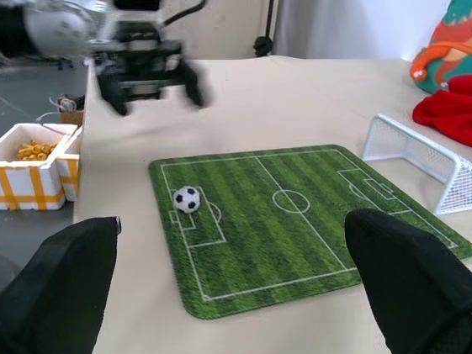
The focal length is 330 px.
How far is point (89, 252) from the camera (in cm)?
7.8
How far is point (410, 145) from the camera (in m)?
0.369
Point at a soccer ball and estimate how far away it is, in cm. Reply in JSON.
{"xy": [187, 201], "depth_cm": 25.8}
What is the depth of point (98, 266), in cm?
8.3
